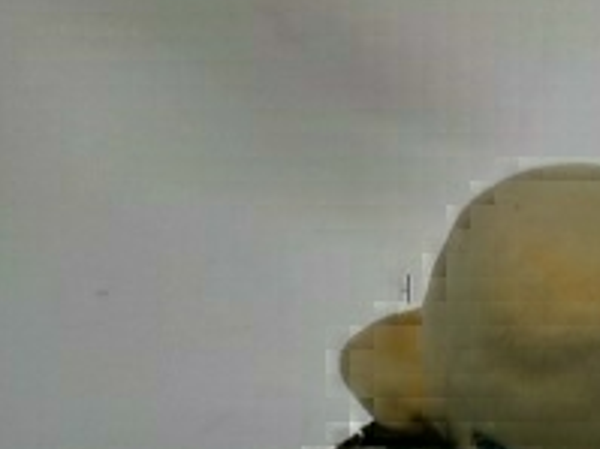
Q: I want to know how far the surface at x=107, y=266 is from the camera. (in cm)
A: 31.1 cm.
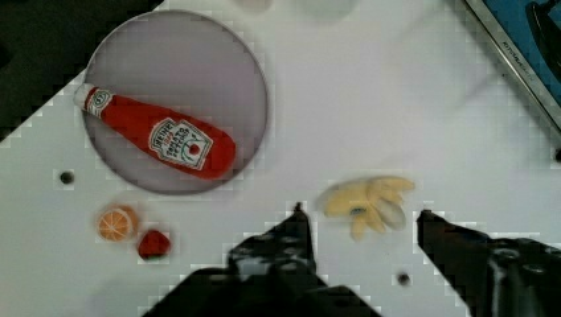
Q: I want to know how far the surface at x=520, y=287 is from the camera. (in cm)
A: 11.2 cm.
